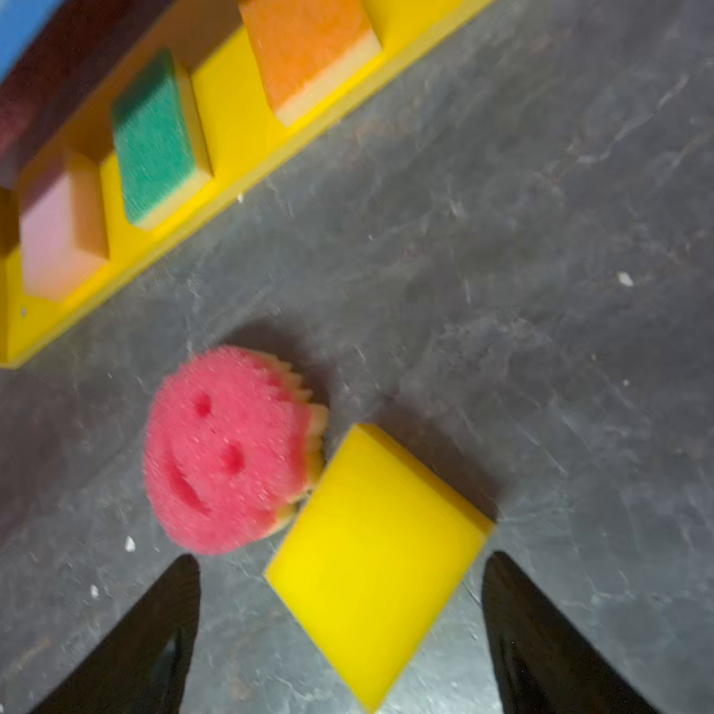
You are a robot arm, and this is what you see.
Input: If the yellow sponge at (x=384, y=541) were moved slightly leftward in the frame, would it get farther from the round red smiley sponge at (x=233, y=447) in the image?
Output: no
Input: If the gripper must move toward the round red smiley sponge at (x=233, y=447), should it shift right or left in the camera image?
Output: left
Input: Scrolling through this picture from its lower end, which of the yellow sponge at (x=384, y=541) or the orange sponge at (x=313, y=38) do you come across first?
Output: the yellow sponge
